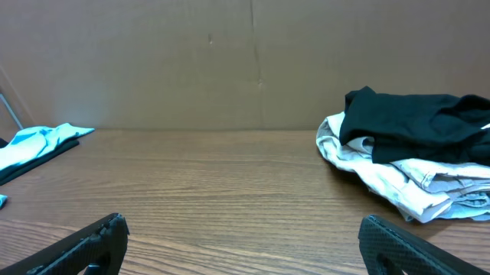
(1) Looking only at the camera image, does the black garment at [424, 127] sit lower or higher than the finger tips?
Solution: In the camera image, the black garment at [424, 127] appears higher than the finger tips.
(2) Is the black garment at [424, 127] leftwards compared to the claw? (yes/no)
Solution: No
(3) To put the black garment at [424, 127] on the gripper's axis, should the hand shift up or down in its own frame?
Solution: It's down.
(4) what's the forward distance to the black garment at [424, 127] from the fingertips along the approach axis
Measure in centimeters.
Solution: About 24.4 cm along the axis.
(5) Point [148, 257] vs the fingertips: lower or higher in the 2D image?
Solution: In the 2D image, point [148, 257] appears lower than the fingertips.
